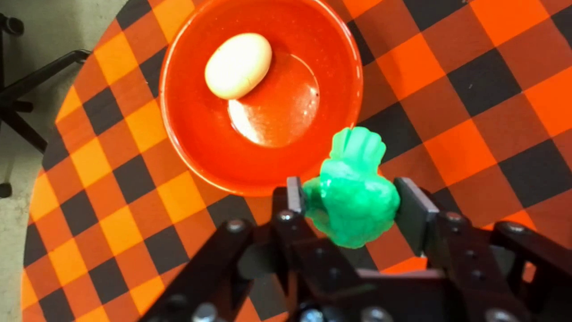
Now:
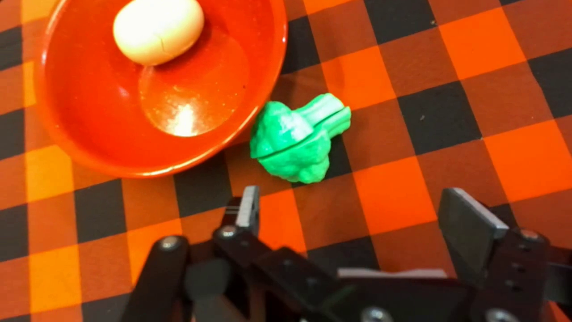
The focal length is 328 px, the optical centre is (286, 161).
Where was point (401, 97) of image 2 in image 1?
[450, 73]
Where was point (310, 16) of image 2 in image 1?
[356, 20]
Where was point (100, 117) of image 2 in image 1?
[216, 150]
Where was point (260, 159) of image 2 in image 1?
moved
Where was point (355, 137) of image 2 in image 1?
[417, 114]
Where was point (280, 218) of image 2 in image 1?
hidden
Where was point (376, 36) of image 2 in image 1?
[418, 25]
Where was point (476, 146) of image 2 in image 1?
[519, 99]
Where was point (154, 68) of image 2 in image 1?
[237, 96]
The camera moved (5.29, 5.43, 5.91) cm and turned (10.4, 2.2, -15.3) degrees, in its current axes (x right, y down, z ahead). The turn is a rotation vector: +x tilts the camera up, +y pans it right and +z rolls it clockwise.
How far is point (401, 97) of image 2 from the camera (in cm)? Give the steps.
Match in image 1: (450, 73)
Lens distortion: small
With the camera's turn undone = (450, 73) rotated by (-10.4, -2.2, 15.3) degrees = (441, 177)
Disparity in y = 177 - 97 = 80 px
Pixels from centre = 177 - 161 = 16 px
Depth = (focal length · move down - pixels from centre · move ahead) / disparity = (328 · 5.43 - 16 · 5.91) / 80 = (1781.04 - 94.56) / 80 = 1686.48 / 80 = 21.1 cm
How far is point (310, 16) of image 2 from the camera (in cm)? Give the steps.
Match in image 1: (356, 20)
Lens distortion: small
With the camera's turn undone = (356, 20) rotated by (-10.4, -2.2, 15.3) degrees = (365, 106)
Disparity in y = 106 - 16 = 90 px
Pixels from centre = 106 - 161 = -55 px
Depth = (focal length · move down - pixels from centre · move ahead) / disparity = (328 · 5.43 - (-55) · 5.91) / 90 = (1781.04 - (-325.05)) / 90 = 2106.09 / 90 = 23.4 cm
